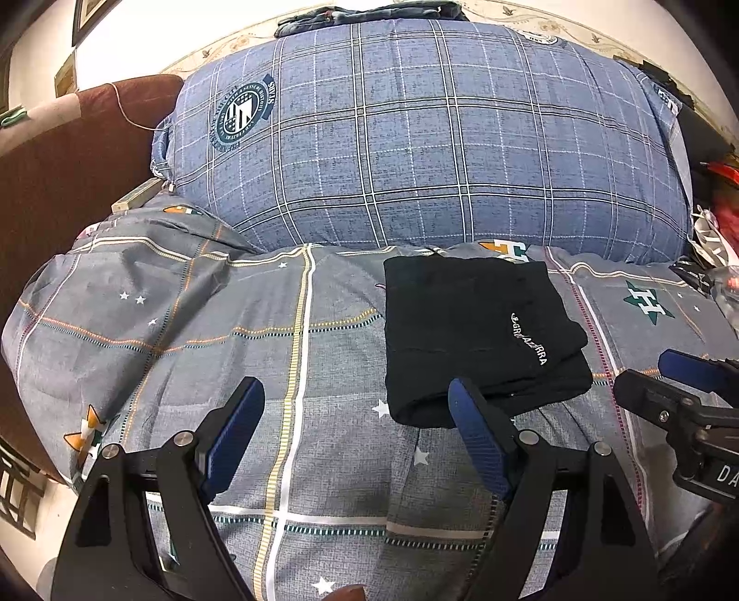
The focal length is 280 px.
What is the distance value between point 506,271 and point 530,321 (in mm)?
64

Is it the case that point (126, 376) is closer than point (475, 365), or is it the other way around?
point (475, 365)

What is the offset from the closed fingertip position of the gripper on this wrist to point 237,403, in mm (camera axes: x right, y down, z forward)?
(-41, 0, -41)

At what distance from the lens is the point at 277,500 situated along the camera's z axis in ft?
0.56

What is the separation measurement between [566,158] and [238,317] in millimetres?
583

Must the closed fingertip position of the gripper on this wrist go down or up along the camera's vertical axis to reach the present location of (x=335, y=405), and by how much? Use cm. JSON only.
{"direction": "down", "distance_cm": 5.2}

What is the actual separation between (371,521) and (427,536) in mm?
40

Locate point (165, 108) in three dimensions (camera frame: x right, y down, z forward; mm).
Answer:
(-536, -546, 524)

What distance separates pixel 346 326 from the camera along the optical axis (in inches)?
12.06

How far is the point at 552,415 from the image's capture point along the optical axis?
0.18 m

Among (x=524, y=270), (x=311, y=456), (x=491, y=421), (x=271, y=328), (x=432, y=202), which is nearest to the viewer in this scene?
(x=491, y=421)

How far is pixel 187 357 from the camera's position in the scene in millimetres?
305

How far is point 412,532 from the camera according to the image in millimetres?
139

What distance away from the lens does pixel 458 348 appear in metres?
0.21

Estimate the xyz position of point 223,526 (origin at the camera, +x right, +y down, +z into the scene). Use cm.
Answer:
(-10.3, 17.4, 15.2)

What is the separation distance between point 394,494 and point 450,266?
21.8cm

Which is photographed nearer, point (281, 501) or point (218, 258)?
point (281, 501)

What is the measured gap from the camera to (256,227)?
51.2 centimetres

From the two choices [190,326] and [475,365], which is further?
[190,326]

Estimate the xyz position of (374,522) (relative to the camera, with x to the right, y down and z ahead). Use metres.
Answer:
(0.013, 0.151, 0.152)

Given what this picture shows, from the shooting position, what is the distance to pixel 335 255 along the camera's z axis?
43.3 cm

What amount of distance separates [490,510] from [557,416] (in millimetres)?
94

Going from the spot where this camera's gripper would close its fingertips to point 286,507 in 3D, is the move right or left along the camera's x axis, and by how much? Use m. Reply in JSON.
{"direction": "left", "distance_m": 0.051}

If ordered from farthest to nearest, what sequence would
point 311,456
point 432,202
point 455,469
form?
point 432,202 → point 311,456 → point 455,469

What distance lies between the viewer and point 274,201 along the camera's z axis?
47.9 cm

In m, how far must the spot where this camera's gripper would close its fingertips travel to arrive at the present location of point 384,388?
0.12

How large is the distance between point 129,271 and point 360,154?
1.385 feet
